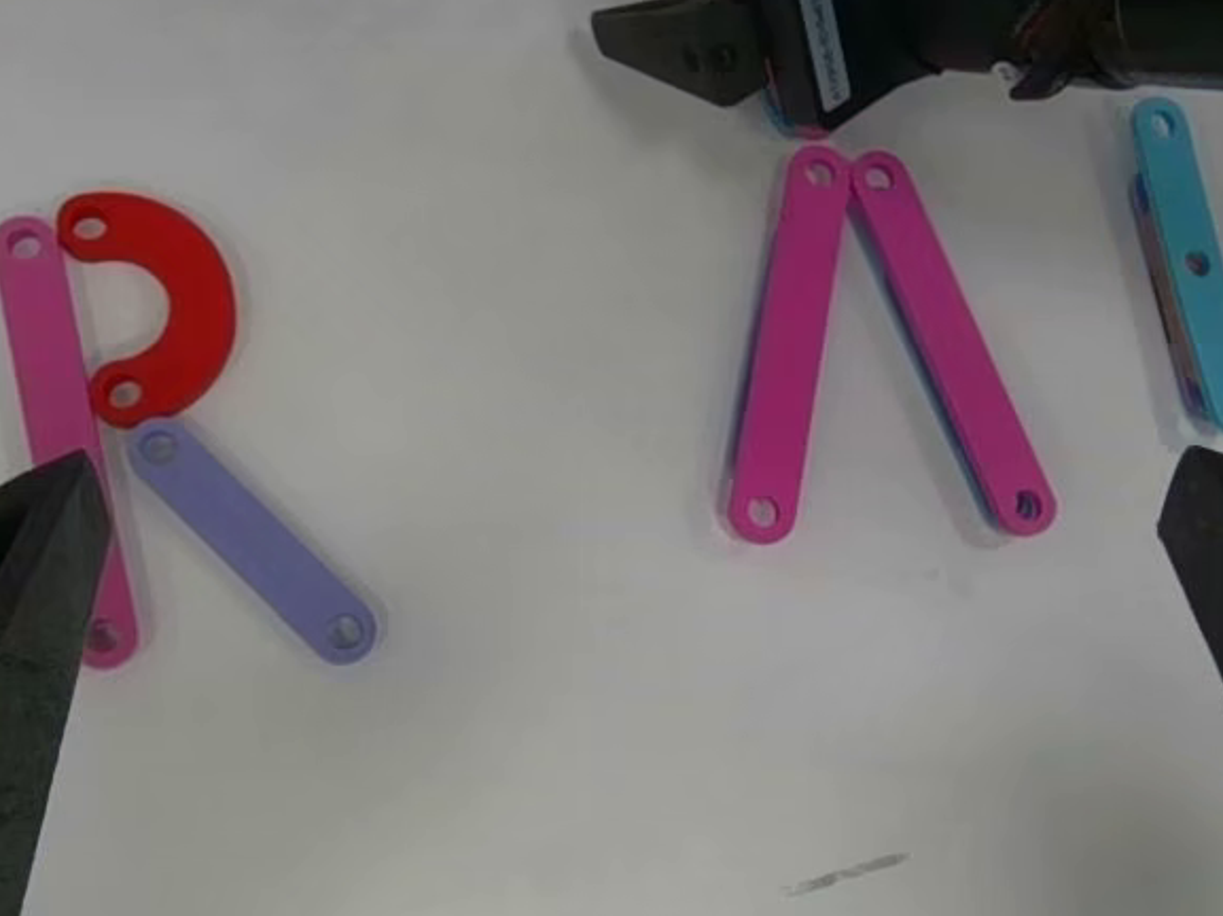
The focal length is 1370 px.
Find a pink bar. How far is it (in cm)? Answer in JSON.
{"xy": [986, 429], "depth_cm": 42.1}
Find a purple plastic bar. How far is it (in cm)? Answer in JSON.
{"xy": [24, 242], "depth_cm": 38.5}
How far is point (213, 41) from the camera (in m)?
0.41
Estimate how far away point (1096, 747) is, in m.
0.41
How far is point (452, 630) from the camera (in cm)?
38.5
